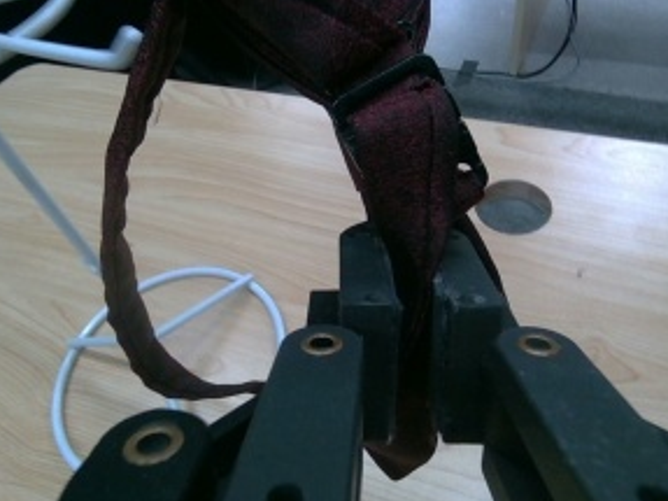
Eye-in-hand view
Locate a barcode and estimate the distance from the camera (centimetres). There isn't a barcode in this view.
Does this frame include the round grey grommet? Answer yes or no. Yes.
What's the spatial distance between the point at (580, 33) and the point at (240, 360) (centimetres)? Approx. 167.6 centimetres.
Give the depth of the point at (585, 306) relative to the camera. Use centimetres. Approx. 27.6 centimetres.
